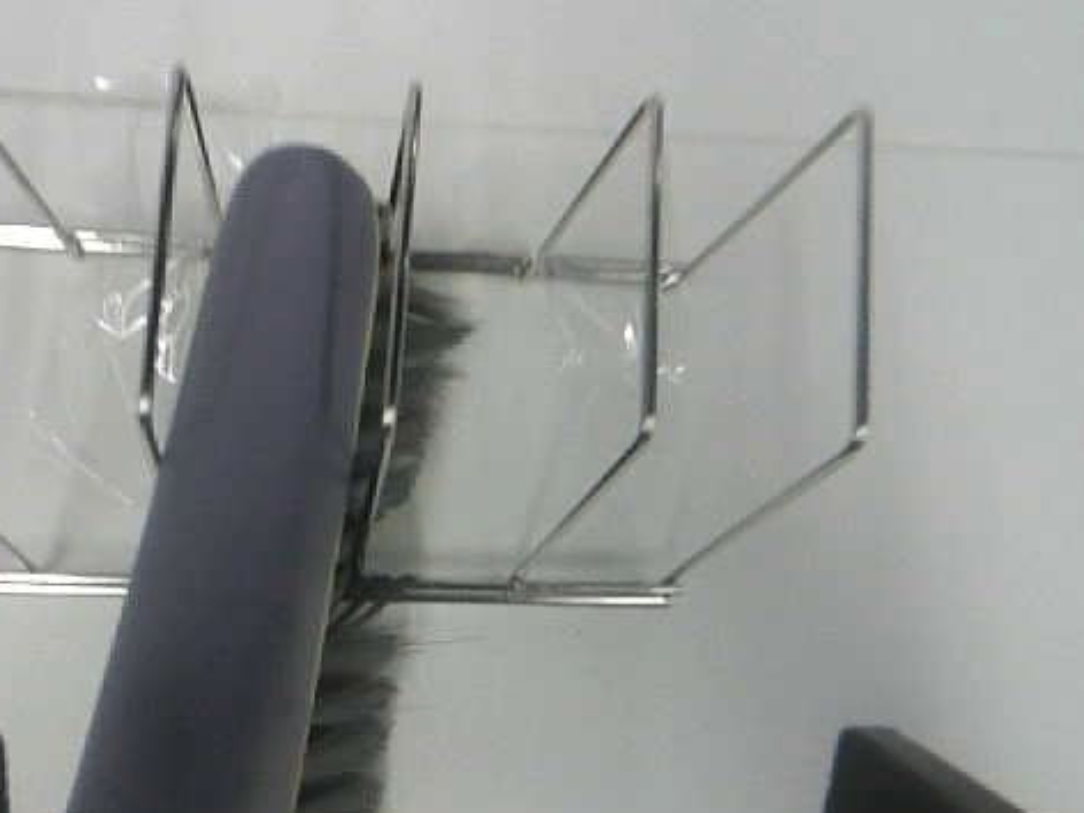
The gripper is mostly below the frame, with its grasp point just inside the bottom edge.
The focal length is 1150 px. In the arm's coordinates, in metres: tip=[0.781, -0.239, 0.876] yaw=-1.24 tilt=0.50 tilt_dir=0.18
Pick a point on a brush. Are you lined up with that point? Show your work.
Brush: at (221, 667)
Spot straight below the gripper: (349, 727)
Gap right in the picture ~ -0.023 m
Gap up in the picture ~ 0.014 m
Picture right, in the arm's axes = (cos(yaw), sin(yaw)) = (cos(-1.24), sin(-1.24)) = (0.325, -0.946)
Picture up, in the arm's axes = (-sin(yaw), cos(yaw)) = (0.946, 0.325)
Move = gap right * picture right + gap up * picture up = -0.023 * (0.325, -0.946) + 0.014 * (0.946, 0.325) = (0.006, 0.026) m
New position = tip + move = (0.781, -0.239) + (0.006, 0.026) = (0.787, -0.213) m
Length of the move = sqrt(0.006**2 + 0.026**2) = 0.027 m
Lined up (within 0.02 m)? 0.027 >= 0.02, so no
